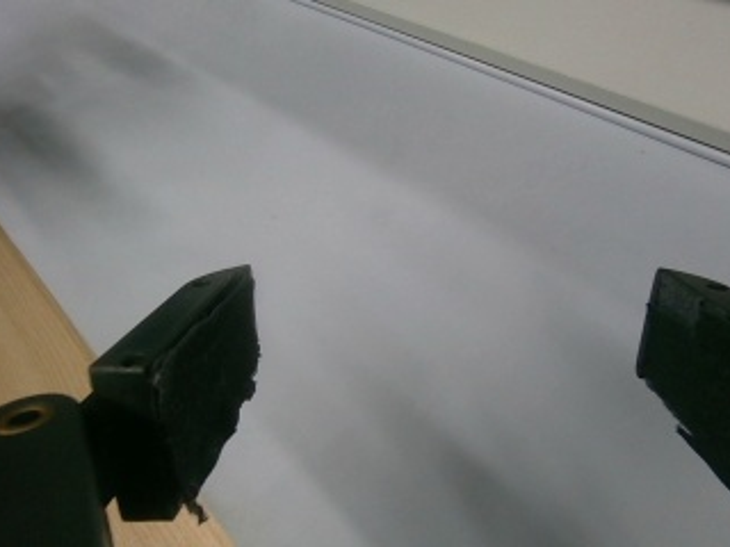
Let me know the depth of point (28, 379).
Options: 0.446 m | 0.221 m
0.221 m

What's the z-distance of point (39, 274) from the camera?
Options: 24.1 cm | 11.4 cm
24.1 cm

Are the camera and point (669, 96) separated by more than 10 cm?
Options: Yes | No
Yes

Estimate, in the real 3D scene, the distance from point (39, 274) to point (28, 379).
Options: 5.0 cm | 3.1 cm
5.0 cm

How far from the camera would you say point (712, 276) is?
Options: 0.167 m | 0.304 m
0.167 m

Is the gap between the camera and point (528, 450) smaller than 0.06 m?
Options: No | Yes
No

